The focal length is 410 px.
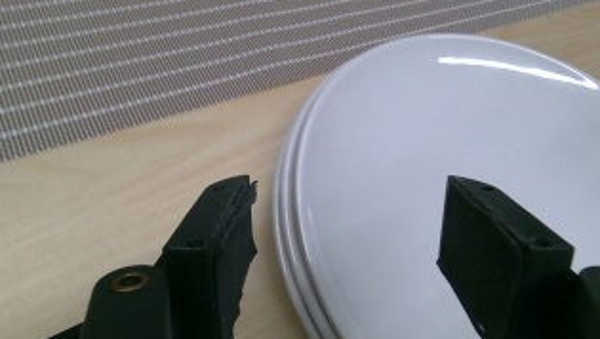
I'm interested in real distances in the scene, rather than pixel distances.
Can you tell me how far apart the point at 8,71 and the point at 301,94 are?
0.436ft

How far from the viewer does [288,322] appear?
150mm

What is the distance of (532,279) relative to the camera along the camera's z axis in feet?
0.210

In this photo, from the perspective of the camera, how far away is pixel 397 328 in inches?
5.92

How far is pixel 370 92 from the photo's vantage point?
0.191m

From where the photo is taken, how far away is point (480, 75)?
0.698ft

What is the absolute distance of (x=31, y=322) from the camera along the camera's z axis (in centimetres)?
13.6

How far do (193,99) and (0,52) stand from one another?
0.290 feet

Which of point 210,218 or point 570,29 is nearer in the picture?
point 210,218

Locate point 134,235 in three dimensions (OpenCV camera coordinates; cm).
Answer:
(-6.3, 2.5, 15.8)

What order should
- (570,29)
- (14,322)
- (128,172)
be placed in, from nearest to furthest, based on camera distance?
(14,322) < (128,172) < (570,29)

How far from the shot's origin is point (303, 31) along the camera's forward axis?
24.1 cm

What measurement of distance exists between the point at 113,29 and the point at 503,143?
0.685 ft

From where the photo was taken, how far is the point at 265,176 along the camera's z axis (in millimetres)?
183

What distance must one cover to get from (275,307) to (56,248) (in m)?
0.082

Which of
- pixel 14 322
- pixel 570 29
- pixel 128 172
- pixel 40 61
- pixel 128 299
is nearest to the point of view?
pixel 128 299

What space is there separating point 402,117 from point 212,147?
3.54 inches

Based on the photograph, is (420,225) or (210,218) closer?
(210,218)

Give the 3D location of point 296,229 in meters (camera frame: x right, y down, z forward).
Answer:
(-0.001, 0.022, 0.149)

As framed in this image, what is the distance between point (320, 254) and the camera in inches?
6.13

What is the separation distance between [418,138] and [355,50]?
2.81 inches

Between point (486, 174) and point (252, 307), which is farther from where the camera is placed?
point (486, 174)

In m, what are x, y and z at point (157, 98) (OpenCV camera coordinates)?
(-0.066, -0.033, 0.196)
